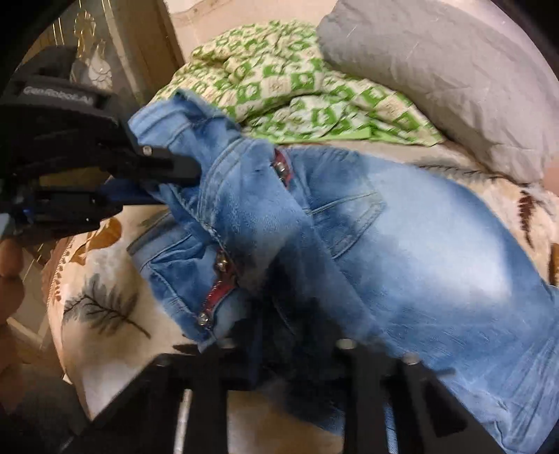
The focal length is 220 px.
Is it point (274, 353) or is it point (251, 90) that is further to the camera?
point (251, 90)

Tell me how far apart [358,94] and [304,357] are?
40.1cm

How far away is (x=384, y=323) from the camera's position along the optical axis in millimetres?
116

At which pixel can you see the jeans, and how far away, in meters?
(437,251), 0.120 meters

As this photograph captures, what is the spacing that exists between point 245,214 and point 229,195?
0.052 ft

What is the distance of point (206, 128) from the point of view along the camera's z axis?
125 mm

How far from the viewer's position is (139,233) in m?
0.239

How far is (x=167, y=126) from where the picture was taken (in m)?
0.110

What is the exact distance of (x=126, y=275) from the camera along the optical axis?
0.652ft

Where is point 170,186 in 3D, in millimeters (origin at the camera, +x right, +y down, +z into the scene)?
(-71, -38, 119)

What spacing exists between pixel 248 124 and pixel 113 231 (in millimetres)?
294

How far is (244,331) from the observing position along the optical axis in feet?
0.292

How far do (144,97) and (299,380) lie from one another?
3.654 feet

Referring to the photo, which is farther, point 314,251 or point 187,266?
point 187,266

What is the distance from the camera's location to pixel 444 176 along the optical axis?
0.743 ft

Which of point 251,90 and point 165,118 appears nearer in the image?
point 165,118

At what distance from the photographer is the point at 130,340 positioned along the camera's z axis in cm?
15.2

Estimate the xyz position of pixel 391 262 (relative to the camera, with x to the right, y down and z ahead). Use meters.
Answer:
(0.070, 0.011, 0.126)
